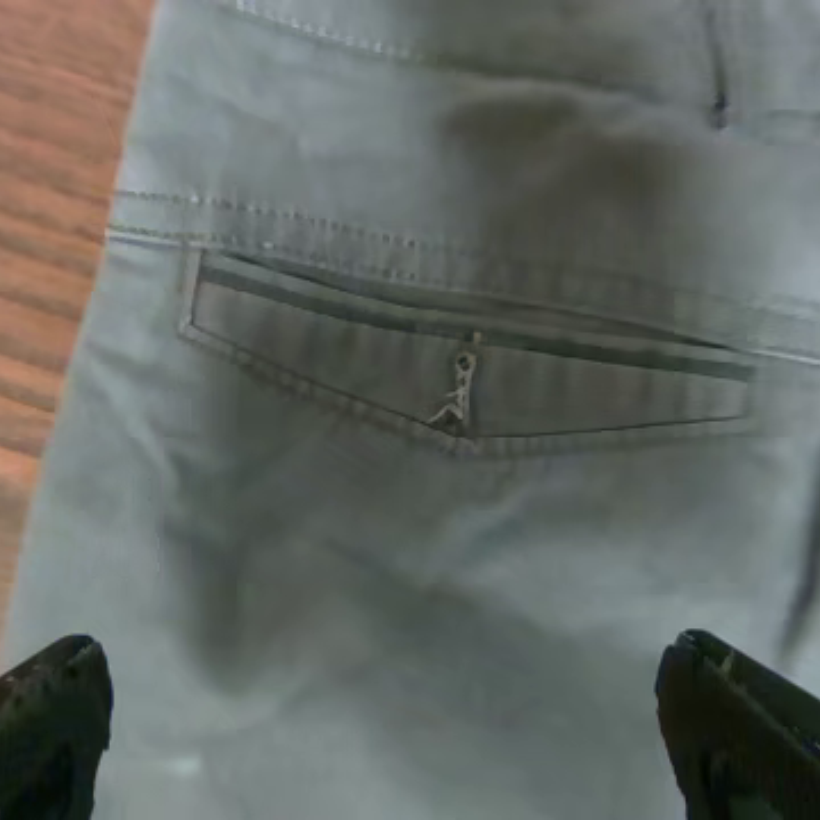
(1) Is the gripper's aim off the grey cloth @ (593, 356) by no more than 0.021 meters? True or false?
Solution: False.
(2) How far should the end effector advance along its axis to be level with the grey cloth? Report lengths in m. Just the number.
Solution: 0.096
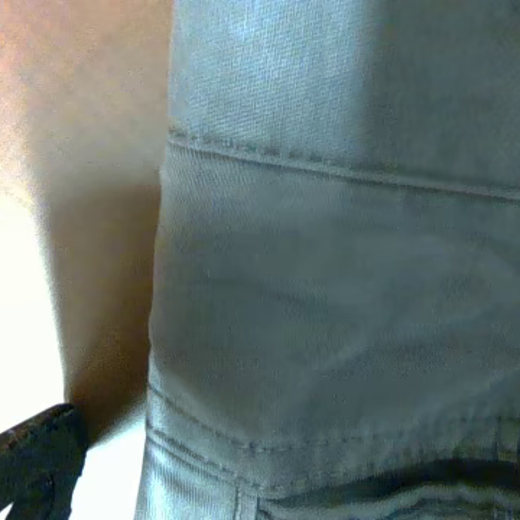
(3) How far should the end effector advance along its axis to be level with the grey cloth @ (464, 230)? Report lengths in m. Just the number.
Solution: 0.009
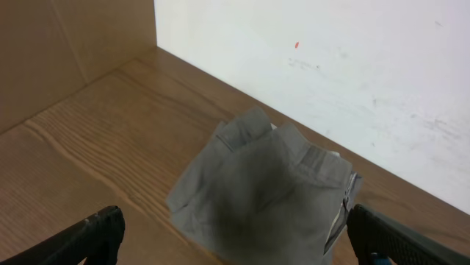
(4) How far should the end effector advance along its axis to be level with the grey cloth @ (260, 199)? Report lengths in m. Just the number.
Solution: 0.223
